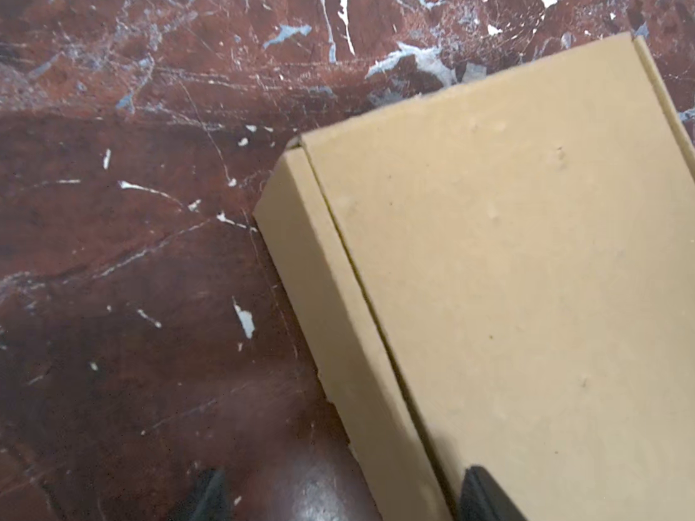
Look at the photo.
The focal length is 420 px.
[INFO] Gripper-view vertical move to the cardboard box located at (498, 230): up
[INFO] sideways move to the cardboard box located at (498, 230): right by 44 millimetres
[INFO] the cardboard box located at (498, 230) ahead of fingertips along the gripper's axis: 47 millimetres
